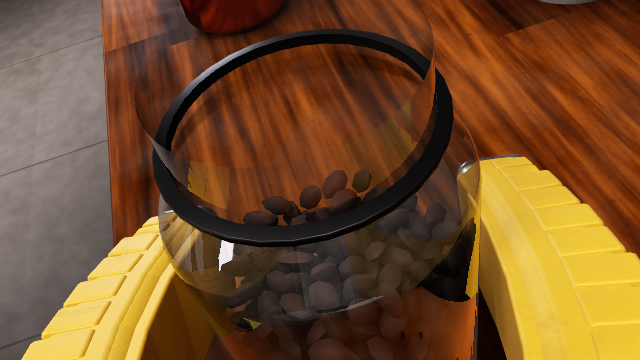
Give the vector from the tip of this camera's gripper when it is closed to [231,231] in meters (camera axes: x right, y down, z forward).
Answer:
(-0.021, -0.007, -0.068)

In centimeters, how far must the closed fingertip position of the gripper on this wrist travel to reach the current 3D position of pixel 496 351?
7.5

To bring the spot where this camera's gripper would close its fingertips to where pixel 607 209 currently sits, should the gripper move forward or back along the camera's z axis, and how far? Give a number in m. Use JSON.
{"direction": "forward", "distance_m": 0.060}

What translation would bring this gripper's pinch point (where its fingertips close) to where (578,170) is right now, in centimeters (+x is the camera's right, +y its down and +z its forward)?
(9.9, -1.9, 7.4)

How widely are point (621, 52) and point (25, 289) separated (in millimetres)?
1472

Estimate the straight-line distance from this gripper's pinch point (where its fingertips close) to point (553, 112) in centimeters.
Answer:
14.6

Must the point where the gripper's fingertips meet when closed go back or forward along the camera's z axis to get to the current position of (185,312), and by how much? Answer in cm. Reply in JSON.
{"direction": "back", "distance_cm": 3.0}

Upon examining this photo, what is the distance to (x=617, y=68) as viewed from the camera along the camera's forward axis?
0.908ft

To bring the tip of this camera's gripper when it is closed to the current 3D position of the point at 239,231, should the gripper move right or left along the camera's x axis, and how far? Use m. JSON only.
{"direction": "left", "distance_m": 0.019}

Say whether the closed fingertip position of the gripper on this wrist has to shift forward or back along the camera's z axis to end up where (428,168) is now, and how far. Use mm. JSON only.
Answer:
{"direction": "back", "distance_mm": 66}

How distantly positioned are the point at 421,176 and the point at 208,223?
0.037m

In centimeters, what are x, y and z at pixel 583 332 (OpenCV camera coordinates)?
(3.8, 2.2, 8.5)

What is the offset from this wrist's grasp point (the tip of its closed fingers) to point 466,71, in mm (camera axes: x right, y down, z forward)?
(67, -69, 127)

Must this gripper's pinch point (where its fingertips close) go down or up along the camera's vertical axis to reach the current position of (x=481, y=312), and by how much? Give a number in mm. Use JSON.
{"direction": "down", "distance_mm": 31}

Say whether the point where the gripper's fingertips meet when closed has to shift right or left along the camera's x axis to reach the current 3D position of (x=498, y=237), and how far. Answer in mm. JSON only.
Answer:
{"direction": "right", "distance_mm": 30}

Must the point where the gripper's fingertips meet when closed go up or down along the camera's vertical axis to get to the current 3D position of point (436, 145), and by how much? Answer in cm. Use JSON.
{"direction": "up", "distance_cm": 2.1}

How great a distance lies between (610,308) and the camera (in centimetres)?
8.8

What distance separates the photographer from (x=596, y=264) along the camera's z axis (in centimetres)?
10.0

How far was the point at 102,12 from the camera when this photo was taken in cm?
40.5

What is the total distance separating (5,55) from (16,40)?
0.092 m
